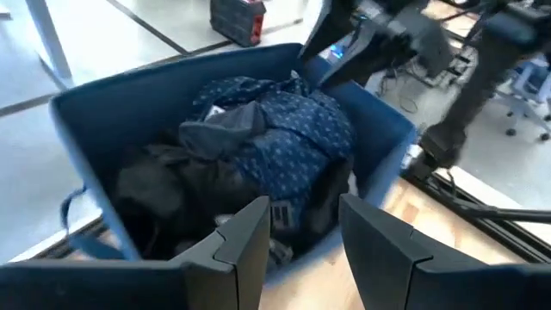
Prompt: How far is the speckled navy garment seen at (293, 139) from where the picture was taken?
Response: about 35.2 centimeters

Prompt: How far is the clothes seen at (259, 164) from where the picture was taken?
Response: about 33.0 centimeters

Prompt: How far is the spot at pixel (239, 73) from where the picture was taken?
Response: about 45.5 centimeters

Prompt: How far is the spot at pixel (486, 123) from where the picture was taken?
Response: about 279.8 centimeters

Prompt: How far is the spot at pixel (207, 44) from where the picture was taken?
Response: about 271.1 centimeters

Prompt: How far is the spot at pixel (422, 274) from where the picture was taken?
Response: about 5.4 centimeters

